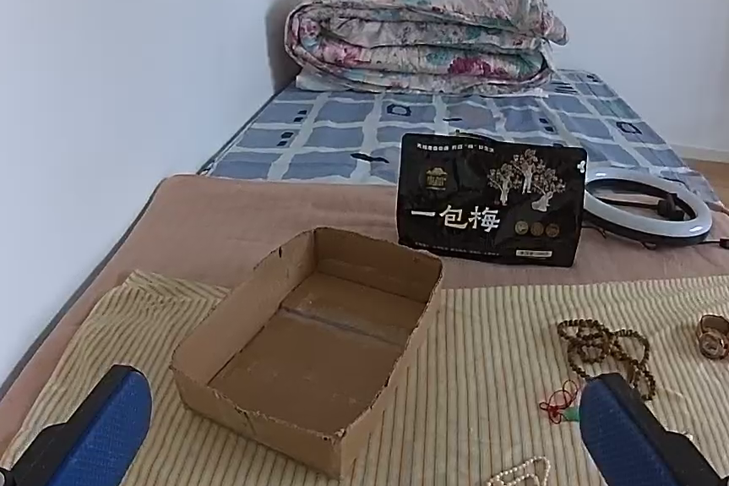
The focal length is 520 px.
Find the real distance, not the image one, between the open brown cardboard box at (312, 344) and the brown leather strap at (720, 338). 44.8 cm
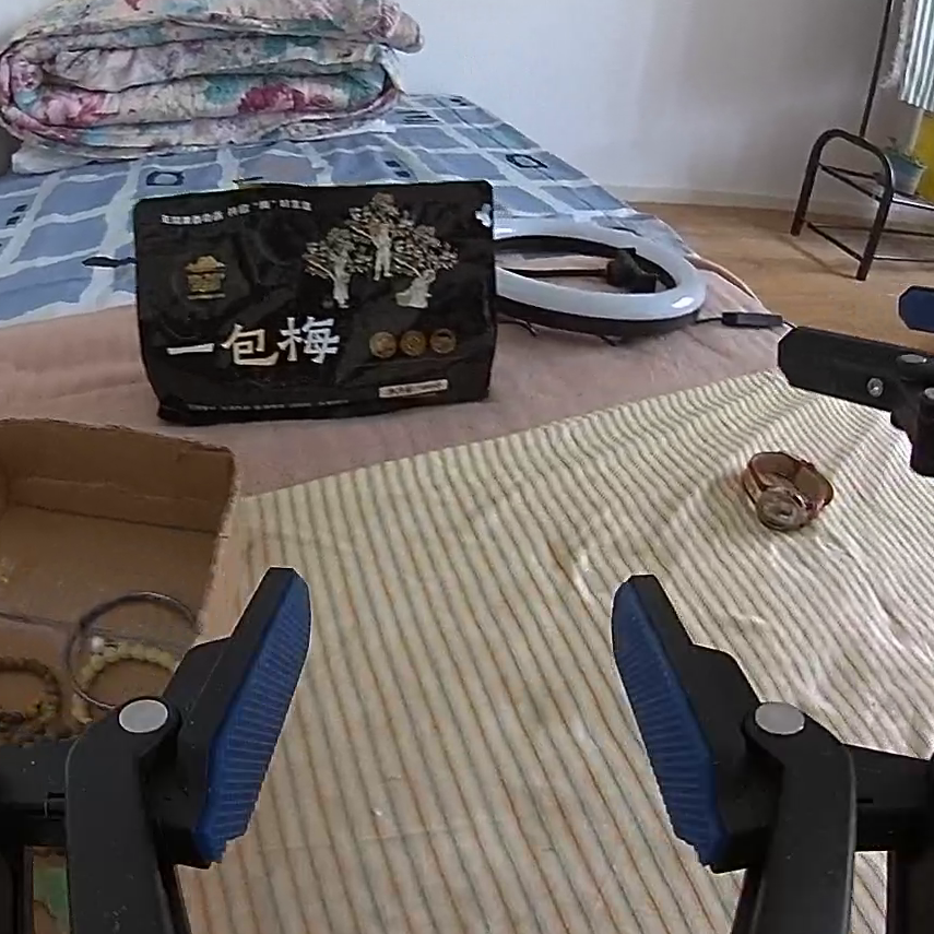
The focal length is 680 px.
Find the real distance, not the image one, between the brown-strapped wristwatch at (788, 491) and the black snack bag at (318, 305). 32.4 cm
